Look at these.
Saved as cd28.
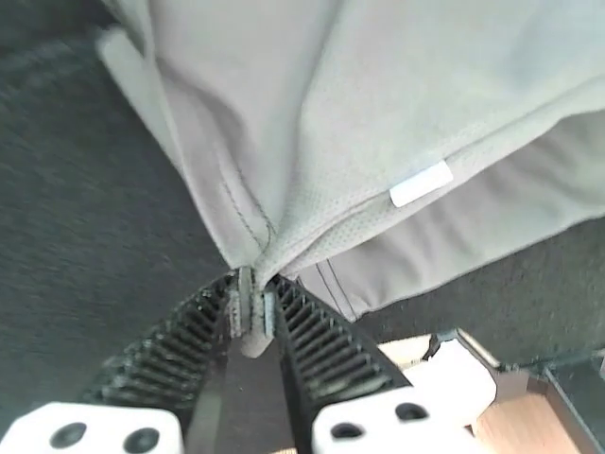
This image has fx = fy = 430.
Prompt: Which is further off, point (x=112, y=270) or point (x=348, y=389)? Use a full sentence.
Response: In terms of distance to the camera, between point (x=112, y=270) and point (x=348, y=389) the larger belongs to point (x=112, y=270).

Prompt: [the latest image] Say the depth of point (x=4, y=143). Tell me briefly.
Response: The distance from the camera to point (x=4, y=143) is 20.3 centimeters.

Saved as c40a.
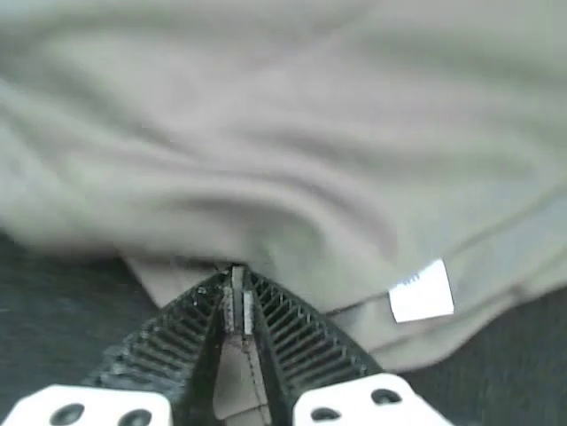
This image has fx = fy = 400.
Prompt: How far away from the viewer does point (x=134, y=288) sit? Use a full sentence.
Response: The estimated depth of point (x=134, y=288) from the camera is 16.4 centimeters.

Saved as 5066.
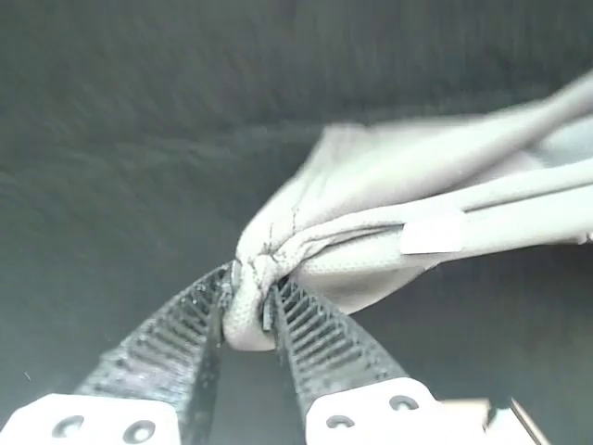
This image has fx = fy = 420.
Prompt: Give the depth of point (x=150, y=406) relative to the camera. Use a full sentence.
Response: In this image, the depth of point (x=150, y=406) is roughly 7.4 centimeters.

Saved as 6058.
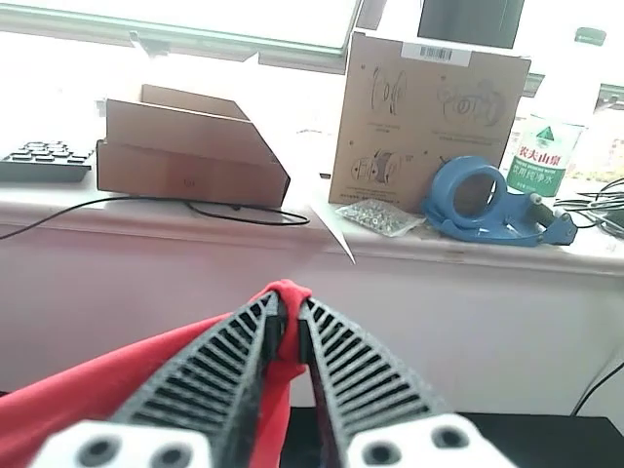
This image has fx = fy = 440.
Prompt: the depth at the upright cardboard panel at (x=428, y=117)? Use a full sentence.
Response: The estimated depth of the upright cardboard panel at (x=428, y=117) from the camera is 45.9 centimeters.

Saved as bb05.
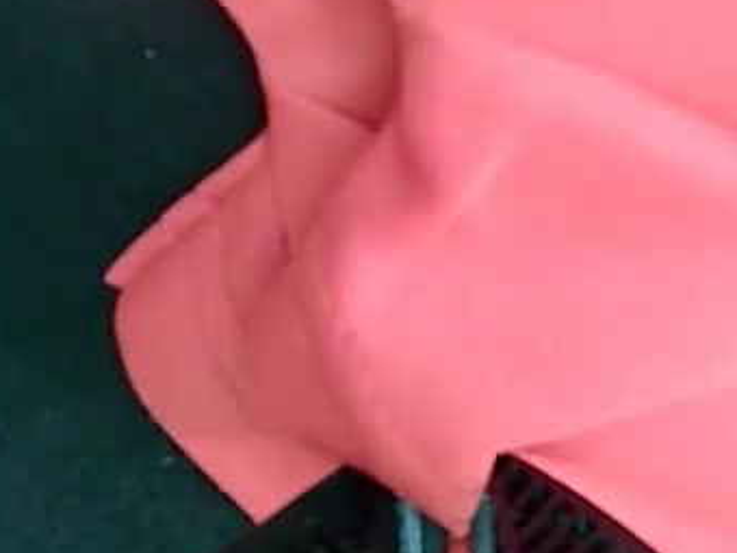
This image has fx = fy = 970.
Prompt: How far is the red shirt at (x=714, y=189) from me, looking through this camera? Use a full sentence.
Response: The red shirt at (x=714, y=189) appears at a camera distance of 11.8 centimeters.

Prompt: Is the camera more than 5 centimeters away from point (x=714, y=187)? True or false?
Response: True.

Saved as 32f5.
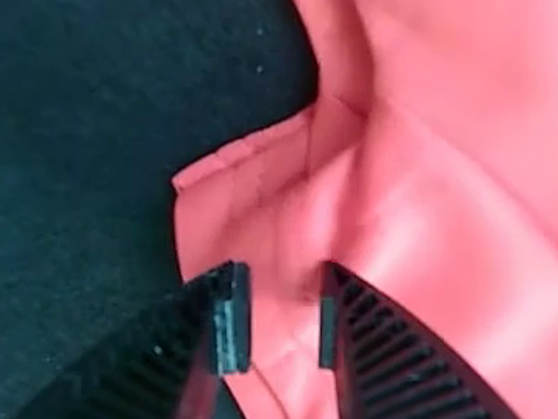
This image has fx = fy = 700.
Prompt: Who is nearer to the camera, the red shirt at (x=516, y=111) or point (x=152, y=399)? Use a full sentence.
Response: Between the red shirt at (x=516, y=111) and point (x=152, y=399), the one more in the foreground is point (x=152, y=399).

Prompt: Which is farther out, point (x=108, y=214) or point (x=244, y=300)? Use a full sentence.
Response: Comparing point (x=244, y=300) and point (x=108, y=214), the more distant object is point (x=108, y=214).

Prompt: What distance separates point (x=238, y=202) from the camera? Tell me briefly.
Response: In camera coordinates, point (x=238, y=202) has a depth of 14.3 centimeters.

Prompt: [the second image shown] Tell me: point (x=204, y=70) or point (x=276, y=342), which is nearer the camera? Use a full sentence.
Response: Comparing point (x=204, y=70) and point (x=276, y=342), the smaller distance from the camera belongs to point (x=276, y=342).

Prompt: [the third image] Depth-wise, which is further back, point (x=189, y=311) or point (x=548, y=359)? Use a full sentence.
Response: Of point (x=189, y=311) and point (x=548, y=359), the one with the larger depth is point (x=548, y=359).

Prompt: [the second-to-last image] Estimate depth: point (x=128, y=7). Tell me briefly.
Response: Looking through the camera, point (x=128, y=7) is about 12.1 centimeters away.

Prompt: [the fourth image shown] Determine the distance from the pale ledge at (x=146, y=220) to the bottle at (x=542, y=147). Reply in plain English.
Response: Straight-line distance, the pale ledge at (x=146, y=220) to the bottle at (x=542, y=147): 43.5 centimeters.

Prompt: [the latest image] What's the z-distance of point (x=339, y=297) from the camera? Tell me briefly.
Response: Measured from the camera, point (x=339, y=297) is 12.1 centimeters away.

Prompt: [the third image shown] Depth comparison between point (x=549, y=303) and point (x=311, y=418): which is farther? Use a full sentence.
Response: Of the two, point (x=549, y=303) and point (x=311, y=418), the farther is point (x=549, y=303).

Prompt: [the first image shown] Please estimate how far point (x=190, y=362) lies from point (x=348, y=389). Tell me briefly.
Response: The distance separating point (x=190, y=362) and point (x=348, y=389) is roughly 3.4 centimeters.

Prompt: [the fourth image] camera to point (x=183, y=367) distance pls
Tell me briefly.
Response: In camera coordinates, point (x=183, y=367) has a depth of 9.6 centimeters.

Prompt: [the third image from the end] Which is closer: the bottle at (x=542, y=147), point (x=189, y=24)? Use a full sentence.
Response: Between point (x=189, y=24) and the bottle at (x=542, y=147), the nearer to the camera turns out to be the bottle at (x=542, y=147).

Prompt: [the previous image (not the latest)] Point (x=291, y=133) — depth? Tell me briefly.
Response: The distance from the camera to point (x=291, y=133) is 12.4 centimeters.

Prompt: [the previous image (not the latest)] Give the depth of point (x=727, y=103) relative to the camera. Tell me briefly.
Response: Along the camera's viewing axis, point (x=727, y=103) is 11.4 centimeters out.

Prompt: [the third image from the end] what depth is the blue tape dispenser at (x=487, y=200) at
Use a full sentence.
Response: The blue tape dispenser at (x=487, y=200) has a depth from the camera of 49.6 centimeters.

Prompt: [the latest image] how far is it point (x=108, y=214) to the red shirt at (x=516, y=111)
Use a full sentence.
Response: Point (x=108, y=214) and the red shirt at (x=516, y=111) sit about 8.6 centimeters from each other.

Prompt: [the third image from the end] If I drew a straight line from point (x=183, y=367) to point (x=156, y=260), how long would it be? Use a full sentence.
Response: Point (x=156, y=260) lies at a distance from point (x=183, y=367) of about 36.9 centimeters.

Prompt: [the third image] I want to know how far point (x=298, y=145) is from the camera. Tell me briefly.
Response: Point (x=298, y=145) appears at a camera distance of 27.2 centimeters.

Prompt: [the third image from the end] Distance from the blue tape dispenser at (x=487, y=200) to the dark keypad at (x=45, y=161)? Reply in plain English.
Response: Straight-line distance, the dark keypad at (x=45, y=161) to the blue tape dispenser at (x=487, y=200): 46.4 centimeters.

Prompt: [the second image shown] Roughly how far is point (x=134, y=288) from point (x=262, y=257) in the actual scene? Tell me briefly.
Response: Going straight from point (x=134, y=288) to point (x=262, y=257) covers 5.5 centimeters.

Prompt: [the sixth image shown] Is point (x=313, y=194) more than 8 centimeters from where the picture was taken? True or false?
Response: True.

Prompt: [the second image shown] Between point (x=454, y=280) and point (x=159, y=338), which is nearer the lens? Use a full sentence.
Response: Between point (x=159, y=338) and point (x=454, y=280), the one closer to the camera is point (x=159, y=338).

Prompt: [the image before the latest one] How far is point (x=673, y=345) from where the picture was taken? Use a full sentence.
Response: Seen from the camera, point (x=673, y=345) lies at a depth of 12.8 centimeters.

